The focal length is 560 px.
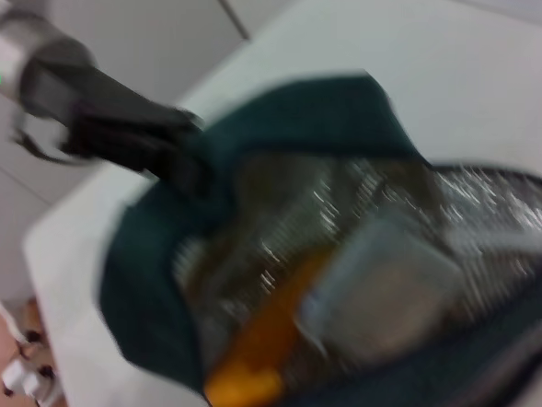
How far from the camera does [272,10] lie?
1.07 m

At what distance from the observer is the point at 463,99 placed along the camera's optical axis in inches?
20.39

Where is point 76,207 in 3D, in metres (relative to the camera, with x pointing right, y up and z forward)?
(-0.266, -0.006, 0.771)

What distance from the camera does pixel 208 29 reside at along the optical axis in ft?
4.58

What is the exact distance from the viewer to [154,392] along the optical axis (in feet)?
1.66

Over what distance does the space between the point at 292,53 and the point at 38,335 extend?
1.50 meters

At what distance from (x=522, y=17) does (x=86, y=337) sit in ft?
1.80

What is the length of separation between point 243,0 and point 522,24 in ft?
2.46

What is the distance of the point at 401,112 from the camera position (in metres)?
0.55

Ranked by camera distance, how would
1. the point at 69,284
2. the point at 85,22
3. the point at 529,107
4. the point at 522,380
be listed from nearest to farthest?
the point at 522,380 → the point at 529,107 → the point at 69,284 → the point at 85,22

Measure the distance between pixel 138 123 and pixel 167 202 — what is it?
5.2 centimetres

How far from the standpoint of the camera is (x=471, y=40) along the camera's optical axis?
560mm

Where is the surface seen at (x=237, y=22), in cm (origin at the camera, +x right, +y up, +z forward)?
(-8.1, 44.1, 136.6)

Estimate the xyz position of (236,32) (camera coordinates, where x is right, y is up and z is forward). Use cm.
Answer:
(-8.6, 43.3, 141.8)

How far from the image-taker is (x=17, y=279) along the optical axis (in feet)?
5.70

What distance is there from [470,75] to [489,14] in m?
0.09

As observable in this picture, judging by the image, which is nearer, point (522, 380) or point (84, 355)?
point (522, 380)

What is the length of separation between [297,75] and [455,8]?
18.9cm

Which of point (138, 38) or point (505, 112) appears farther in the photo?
point (138, 38)

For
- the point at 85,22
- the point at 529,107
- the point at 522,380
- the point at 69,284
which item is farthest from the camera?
the point at 85,22

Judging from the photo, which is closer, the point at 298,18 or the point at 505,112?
the point at 505,112

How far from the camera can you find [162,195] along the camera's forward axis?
334 mm

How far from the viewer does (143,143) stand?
328 mm
